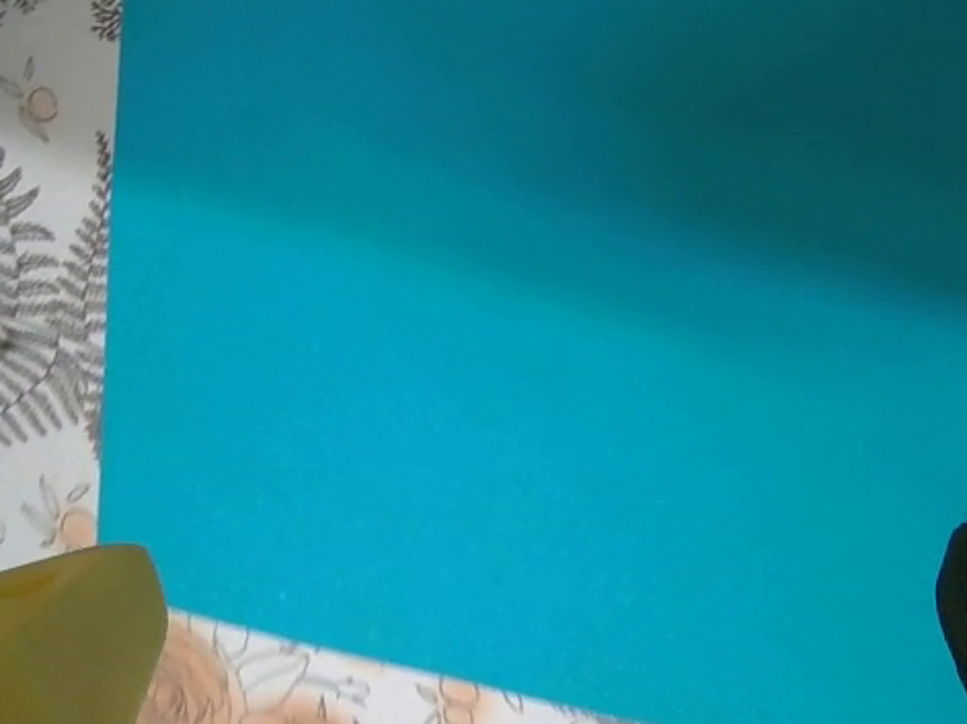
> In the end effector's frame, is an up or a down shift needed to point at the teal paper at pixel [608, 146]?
Up.
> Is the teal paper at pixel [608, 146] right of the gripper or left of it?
Right.
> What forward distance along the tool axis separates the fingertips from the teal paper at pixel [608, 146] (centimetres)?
8.3 cm.
